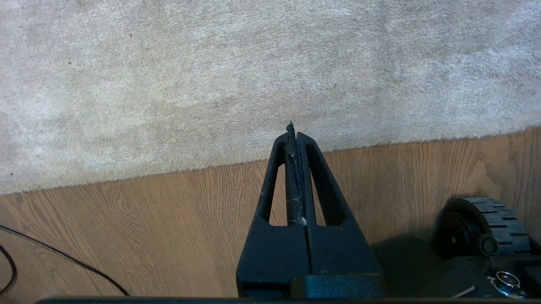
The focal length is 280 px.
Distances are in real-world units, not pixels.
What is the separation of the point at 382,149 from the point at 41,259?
766 millimetres

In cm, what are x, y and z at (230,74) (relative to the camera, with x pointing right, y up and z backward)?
(-6.2, 12.9, -42.4)

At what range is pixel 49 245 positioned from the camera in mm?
600

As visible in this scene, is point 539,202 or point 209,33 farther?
point 539,202

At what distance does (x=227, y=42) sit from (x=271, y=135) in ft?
0.53

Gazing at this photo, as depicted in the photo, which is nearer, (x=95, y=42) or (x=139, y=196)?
(x=95, y=42)

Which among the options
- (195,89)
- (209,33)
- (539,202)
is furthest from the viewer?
(539,202)

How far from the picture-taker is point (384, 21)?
0.39 metres

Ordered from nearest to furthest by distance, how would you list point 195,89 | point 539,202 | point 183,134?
point 195,89 → point 183,134 → point 539,202

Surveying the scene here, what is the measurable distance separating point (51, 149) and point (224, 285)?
44.9 centimetres

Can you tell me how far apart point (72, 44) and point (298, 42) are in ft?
1.12

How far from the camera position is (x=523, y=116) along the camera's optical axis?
41.8cm

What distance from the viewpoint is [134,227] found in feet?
1.88

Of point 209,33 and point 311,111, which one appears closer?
point 209,33

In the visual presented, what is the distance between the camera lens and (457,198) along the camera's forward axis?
516 millimetres

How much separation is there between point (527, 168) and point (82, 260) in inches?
36.32

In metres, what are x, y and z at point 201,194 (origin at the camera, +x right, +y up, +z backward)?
(-0.134, -0.072, -0.531)

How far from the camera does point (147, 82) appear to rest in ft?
1.43

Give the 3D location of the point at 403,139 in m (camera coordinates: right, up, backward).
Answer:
(0.222, 0.029, -0.456)

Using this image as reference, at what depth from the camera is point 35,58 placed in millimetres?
421

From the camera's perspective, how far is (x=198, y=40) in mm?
406

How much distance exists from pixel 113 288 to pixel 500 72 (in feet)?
2.87

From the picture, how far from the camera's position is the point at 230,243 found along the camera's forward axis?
1.909 feet
